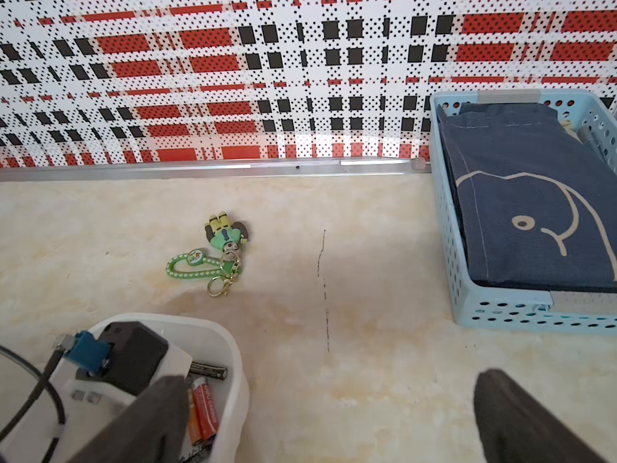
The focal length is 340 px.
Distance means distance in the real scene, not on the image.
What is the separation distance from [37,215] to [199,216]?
0.824ft

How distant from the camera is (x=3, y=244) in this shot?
1.606 ft

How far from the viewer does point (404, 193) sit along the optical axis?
1.525ft

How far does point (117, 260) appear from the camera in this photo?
0.450m

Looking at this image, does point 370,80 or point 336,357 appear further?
point 370,80

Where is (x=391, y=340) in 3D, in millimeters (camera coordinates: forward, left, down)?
(343, -86, 102)

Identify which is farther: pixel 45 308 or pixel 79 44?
pixel 79 44

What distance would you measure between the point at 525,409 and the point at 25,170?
79.0cm

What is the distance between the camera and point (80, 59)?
47.2cm

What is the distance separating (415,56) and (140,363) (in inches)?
17.04

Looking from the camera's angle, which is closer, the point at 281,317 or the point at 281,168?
the point at 281,317

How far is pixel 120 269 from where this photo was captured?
1.443ft

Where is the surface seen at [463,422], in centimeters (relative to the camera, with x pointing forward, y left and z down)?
(29.2, -13.5, 15.3)

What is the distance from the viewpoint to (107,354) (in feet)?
0.645

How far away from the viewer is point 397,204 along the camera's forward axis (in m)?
0.454

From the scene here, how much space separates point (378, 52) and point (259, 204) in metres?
0.251

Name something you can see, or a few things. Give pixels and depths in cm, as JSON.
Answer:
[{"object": "green keychain", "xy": [218, 250], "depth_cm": 43.8}, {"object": "light-blue basket", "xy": [590, 313], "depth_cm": 25.8}]

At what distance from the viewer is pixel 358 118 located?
1.651 ft
